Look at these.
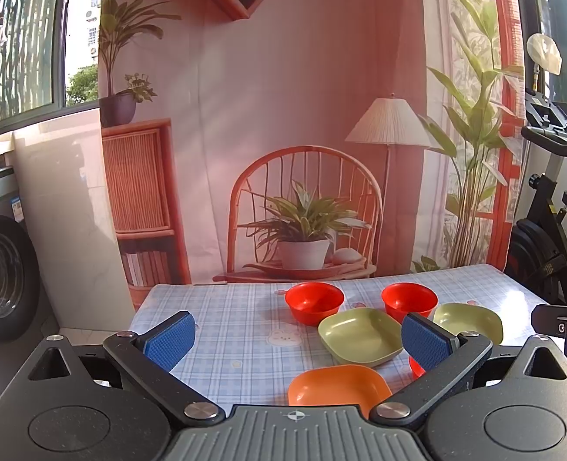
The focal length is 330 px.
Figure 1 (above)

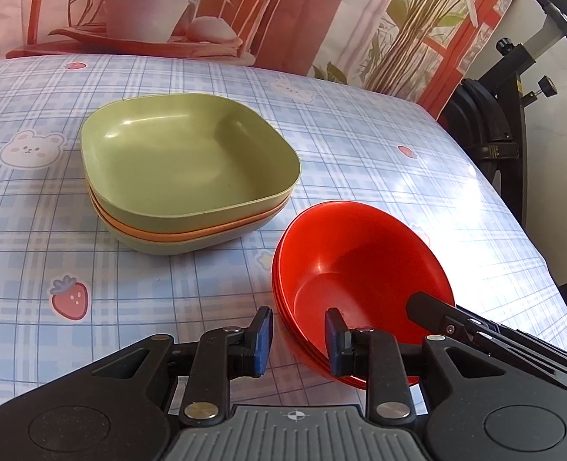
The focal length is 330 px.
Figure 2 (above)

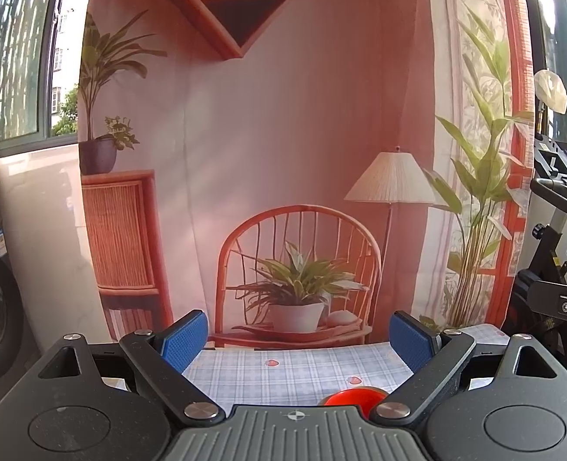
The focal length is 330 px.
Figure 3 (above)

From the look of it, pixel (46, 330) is 1.178 m from the camera.
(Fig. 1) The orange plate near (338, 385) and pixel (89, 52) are 1.546 m apart.
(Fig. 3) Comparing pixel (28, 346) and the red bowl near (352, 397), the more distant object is pixel (28, 346).
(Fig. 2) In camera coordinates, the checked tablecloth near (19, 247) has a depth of 0.165 m.
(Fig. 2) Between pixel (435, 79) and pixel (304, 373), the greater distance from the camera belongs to pixel (435, 79).
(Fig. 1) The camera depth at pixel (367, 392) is 0.437 m.
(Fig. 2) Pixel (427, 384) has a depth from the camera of 0.077 m.
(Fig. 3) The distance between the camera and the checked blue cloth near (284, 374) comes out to 0.638 m.
